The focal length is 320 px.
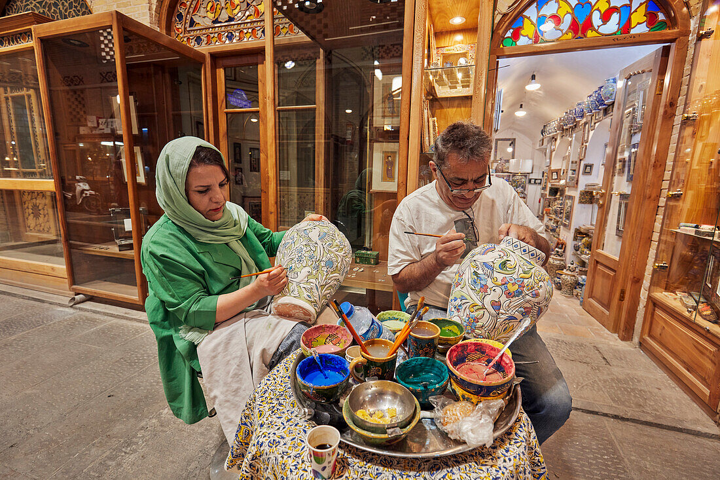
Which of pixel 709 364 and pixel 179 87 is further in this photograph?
pixel 179 87

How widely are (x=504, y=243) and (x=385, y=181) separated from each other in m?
1.54

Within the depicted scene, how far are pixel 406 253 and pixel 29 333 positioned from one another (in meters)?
3.65

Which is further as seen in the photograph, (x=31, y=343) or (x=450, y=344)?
(x=31, y=343)

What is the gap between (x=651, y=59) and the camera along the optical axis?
300 cm

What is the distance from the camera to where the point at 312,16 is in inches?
106

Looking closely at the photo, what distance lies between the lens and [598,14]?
2615 mm

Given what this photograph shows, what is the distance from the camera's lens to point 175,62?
344 centimetres

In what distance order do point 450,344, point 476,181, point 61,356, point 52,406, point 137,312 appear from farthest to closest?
point 137,312 > point 61,356 > point 52,406 > point 476,181 > point 450,344

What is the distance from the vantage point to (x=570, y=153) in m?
5.63

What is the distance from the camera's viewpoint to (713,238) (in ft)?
7.39

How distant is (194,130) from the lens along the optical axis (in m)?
3.63

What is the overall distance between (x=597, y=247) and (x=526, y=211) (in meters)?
2.77

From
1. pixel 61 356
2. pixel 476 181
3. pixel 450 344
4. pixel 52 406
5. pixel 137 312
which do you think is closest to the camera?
pixel 450 344

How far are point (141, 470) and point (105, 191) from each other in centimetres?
306

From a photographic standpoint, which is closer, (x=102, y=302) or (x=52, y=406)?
(x=52, y=406)

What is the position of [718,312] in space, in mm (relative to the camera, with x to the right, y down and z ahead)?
(2506, 508, 2250)

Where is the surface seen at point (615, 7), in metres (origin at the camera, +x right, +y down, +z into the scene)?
(2.06, -1.87, 2.59)

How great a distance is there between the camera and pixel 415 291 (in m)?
1.75

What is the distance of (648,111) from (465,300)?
3128 millimetres

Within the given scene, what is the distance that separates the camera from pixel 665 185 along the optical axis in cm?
278

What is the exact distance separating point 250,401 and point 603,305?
4.03 meters

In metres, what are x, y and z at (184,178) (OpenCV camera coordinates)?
(-0.76, -0.26, 1.38)
